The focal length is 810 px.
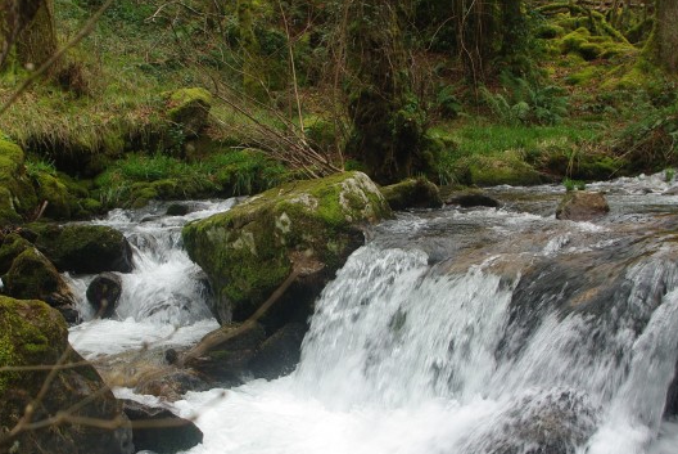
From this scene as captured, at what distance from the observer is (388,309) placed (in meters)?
8.64

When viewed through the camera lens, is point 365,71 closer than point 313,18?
Yes

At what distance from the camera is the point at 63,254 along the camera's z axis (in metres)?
10.9

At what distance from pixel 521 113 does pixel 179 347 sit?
13037mm

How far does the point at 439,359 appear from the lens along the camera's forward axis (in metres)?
7.74

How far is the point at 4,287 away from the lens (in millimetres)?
9553

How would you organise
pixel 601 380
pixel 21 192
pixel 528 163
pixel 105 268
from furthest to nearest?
pixel 528 163, pixel 21 192, pixel 105 268, pixel 601 380

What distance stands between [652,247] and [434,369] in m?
2.30

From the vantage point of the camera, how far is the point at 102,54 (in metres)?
20.2

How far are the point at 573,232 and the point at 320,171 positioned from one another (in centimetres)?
519

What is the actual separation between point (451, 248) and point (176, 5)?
10.6 meters

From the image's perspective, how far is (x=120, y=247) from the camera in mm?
11216

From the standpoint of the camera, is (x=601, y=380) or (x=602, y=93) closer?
(x=601, y=380)

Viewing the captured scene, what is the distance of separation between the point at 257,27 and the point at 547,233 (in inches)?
503

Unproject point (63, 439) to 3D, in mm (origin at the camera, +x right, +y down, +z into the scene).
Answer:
(-1999, 1536, 5680)

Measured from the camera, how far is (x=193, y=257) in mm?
9948

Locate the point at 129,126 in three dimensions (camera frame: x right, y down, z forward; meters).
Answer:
(-4.37, -2.07, 16.71)

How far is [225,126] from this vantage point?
16.2m

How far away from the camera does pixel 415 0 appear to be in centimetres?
2029

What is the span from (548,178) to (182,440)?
35.8 ft

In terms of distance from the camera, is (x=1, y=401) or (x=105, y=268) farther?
(x=105, y=268)

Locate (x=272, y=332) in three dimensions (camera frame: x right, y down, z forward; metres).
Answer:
(-0.75, 1.19, 9.03)

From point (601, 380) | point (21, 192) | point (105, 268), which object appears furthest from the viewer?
point (21, 192)
